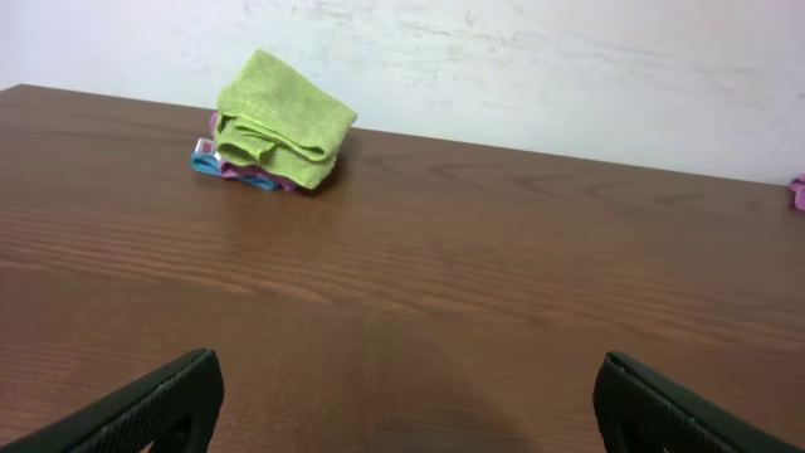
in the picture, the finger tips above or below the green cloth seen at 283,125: Below
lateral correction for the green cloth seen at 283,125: Left
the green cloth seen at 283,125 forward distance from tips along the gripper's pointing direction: 33.8 cm
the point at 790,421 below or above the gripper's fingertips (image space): Below
